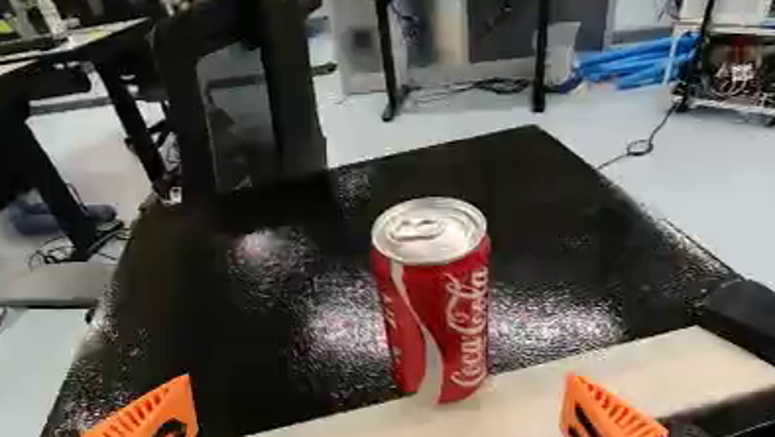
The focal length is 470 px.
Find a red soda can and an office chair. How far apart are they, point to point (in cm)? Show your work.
Red soda can: pixel (431, 300), depth ≈ 21.7 cm
Office chair: pixel (240, 67), depth ≈ 66.7 cm
Offset across the image ≈ 38.0 cm
Depth offset = 66.7 - 21.7 = 45.0 cm
Distance = √(offset across the image² + depth offset²) = √(38.0² + 45.0²) = 58.9 cm
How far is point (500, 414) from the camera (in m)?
0.26
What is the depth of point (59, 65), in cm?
157.4
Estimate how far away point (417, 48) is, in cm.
300.8
